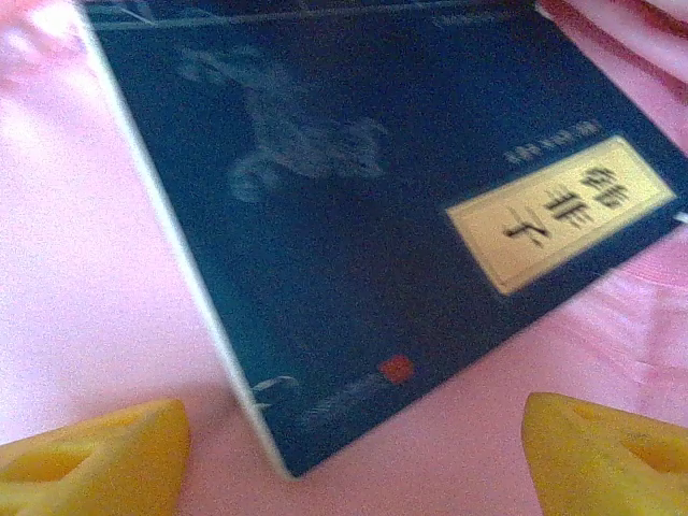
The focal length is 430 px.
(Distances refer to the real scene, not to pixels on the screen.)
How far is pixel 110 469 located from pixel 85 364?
0.132ft

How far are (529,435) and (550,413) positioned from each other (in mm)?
13

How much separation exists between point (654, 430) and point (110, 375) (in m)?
0.110

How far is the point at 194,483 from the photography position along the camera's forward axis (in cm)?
9.6

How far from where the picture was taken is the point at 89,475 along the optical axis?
6.2 centimetres

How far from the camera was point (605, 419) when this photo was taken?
0.245 ft

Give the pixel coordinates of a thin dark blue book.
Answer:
(366, 205)

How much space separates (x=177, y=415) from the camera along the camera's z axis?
90mm

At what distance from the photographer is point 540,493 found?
8.6cm

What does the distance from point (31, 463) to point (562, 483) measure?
92 mm

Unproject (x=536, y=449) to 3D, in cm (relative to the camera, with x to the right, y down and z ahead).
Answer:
(4.0, 3.9, 8.7)

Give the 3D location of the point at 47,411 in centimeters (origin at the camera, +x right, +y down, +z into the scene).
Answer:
(-6.5, 3.3, 9.2)

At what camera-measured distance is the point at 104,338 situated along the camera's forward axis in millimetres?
101

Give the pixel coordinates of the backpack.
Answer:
(65, 270)

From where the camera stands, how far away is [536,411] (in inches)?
3.40

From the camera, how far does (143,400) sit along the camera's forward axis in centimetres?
9.9
